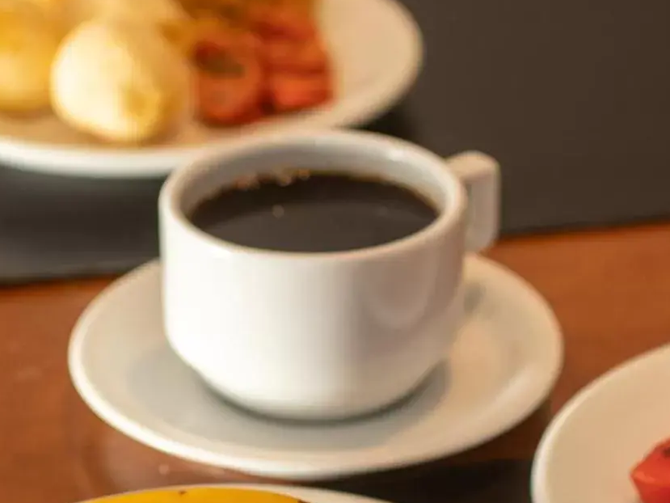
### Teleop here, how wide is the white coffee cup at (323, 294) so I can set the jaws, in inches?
3.4 inches

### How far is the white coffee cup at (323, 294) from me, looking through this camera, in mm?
694 millimeters

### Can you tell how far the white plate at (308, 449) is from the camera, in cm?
71.1 centimeters

